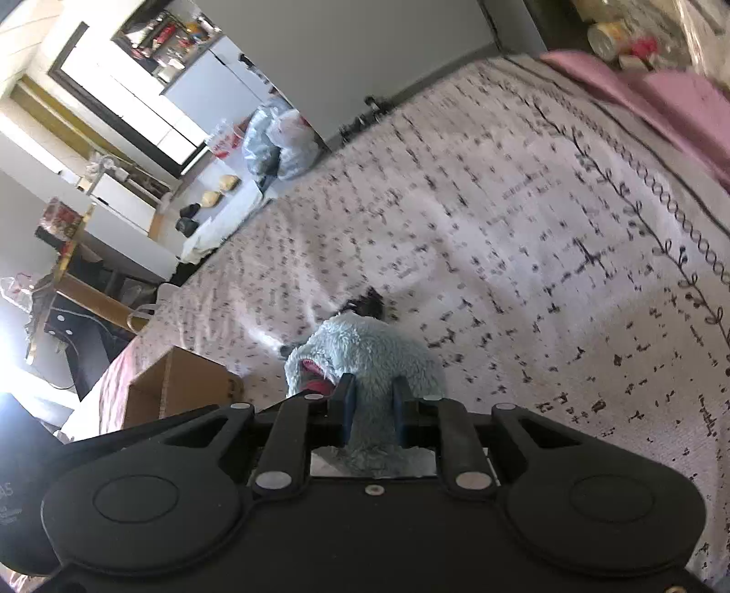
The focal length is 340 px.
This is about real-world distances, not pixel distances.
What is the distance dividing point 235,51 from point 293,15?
1249 mm

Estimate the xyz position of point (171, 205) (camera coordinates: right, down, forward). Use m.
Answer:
(-1.757, -0.823, 2.489)

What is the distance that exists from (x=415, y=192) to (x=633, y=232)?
0.733 ft

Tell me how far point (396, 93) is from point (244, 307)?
47.67 inches

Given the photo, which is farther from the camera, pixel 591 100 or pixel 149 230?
pixel 149 230

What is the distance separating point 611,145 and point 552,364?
0.20 meters

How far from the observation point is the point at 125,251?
1397 mm

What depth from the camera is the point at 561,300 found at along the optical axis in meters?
0.22

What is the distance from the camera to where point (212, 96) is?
1918 mm

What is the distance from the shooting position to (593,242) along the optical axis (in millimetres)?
219

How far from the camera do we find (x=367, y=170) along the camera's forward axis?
40.2 cm

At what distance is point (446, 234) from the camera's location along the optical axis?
1.004 feet

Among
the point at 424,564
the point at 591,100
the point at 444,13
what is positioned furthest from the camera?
the point at 444,13

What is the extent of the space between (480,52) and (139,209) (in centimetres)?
274.9

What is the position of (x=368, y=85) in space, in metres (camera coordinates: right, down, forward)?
(-0.024, -0.869, 1.180)

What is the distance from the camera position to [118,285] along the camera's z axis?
1298 mm

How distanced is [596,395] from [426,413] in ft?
0.51

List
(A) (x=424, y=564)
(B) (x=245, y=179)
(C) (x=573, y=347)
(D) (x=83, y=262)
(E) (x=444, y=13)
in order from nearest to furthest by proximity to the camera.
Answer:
(A) (x=424, y=564)
(C) (x=573, y=347)
(E) (x=444, y=13)
(D) (x=83, y=262)
(B) (x=245, y=179)

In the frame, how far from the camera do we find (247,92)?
6.540 feet

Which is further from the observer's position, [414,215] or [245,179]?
[245,179]

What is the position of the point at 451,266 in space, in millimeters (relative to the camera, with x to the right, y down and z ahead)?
(67, -30, 290)

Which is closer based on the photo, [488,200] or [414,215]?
[488,200]

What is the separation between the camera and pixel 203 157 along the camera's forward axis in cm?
258.8
